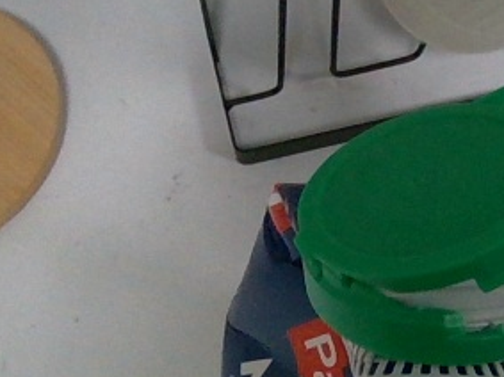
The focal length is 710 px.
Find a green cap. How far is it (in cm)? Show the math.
Position in the image: (449, 196)
Edge pixels: (400, 358), (469, 104)
Size in pixels = sqrt((469 - 400)^2 + (358 - 104)^2) = 263 px
Physical size ≈ 3.0 cm
Distance = focal length * physical size / size in pixels = 710 * 3.0 / 263 = 8.1 cm
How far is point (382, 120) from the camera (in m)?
0.320
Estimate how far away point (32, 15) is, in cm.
33.2
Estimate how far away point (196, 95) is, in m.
0.324
